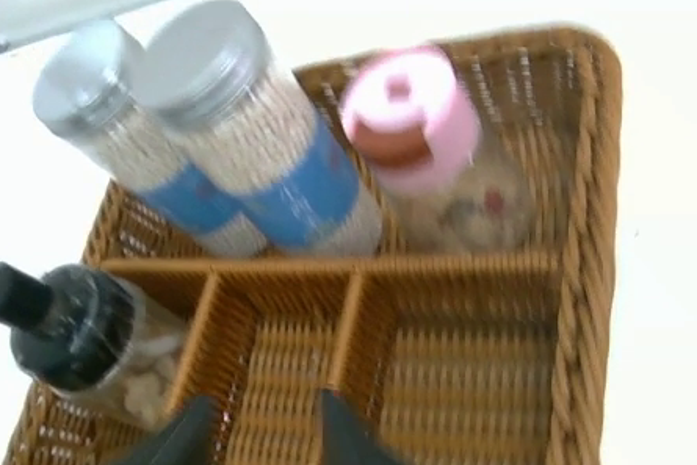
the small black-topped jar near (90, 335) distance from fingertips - 148 millimetres
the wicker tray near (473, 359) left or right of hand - right
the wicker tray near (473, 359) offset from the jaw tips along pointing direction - 95 millimetres
